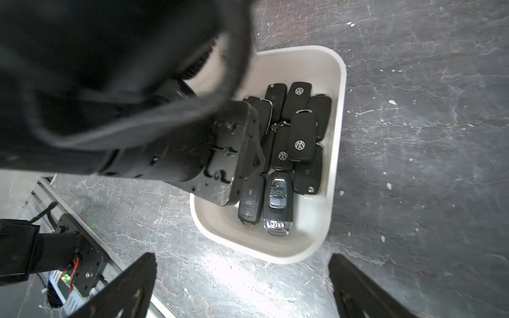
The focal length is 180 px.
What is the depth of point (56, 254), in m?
0.333
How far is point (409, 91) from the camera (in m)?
0.232
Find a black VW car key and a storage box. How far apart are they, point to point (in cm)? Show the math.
Black VW car key: pixel (303, 127), depth ≈ 23.5 cm
Storage box: pixel (313, 64), depth ≈ 24.7 cm
Offset across the image ≈ 8.5 cm
Depth offset = 24.7 - 23.5 = 1.2 cm
Distance = √(offset across the image² + depth offset²) = √(8.5² + 1.2²) = 8.6 cm
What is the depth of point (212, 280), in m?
0.254
